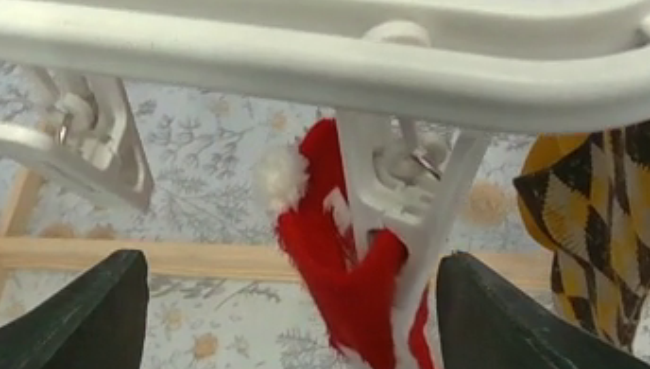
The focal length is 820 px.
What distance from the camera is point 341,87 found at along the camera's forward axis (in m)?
0.112

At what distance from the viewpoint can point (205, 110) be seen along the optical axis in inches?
29.08

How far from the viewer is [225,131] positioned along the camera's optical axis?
722 millimetres

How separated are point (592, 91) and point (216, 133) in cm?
63.5

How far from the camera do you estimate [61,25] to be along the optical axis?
120mm

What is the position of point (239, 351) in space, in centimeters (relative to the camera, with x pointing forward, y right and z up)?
(61.3, -6.5, -12.4)

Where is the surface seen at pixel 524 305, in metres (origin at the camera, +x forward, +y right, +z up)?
(0.115, 0.028, -0.017)

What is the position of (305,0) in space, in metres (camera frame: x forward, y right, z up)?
(0.114, -0.003, 0.026)

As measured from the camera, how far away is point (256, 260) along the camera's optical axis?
24.05 inches

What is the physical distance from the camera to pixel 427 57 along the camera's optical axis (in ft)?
0.355

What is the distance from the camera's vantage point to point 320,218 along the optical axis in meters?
0.157

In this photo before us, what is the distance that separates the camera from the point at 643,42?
111 mm

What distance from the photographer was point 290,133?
2.328ft
